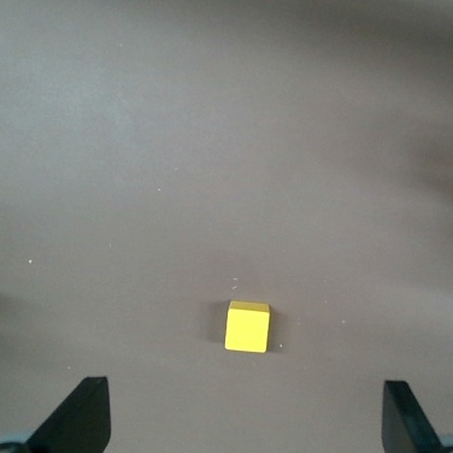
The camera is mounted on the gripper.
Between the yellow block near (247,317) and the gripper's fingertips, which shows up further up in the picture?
The yellow block near (247,317)
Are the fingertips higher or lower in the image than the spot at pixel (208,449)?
Higher
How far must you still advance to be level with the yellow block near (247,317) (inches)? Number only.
15.0
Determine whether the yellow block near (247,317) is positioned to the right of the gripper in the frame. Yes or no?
No
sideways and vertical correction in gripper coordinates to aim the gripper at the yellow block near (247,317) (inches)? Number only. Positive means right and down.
[-1.0, 3.8]
